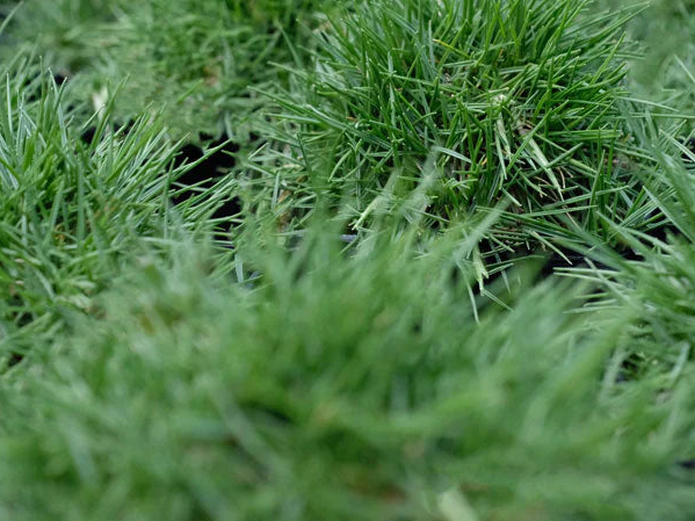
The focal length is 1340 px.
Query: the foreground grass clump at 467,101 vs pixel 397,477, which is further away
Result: The foreground grass clump at 467,101.
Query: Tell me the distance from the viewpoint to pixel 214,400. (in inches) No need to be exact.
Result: 14 inches.
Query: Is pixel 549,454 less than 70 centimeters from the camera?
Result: Yes.
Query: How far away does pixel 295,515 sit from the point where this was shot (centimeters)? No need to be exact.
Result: 33 centimeters.
